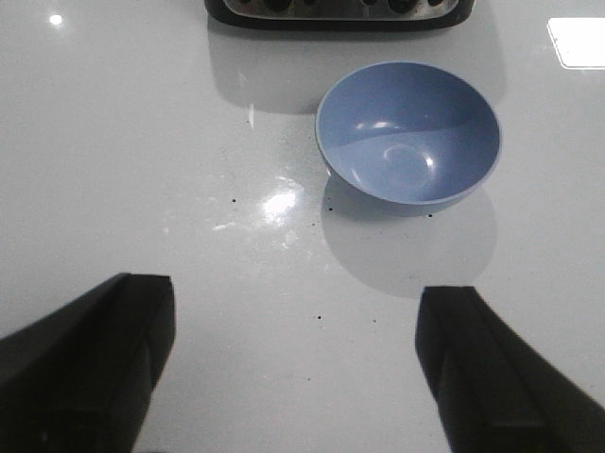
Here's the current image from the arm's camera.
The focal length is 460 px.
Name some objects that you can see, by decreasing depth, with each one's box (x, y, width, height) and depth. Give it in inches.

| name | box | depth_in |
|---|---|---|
| white rectangular object | [548, 17, 57, 52] | 18.2 |
| blue bowl | [316, 61, 184, 154] | 15.6 |

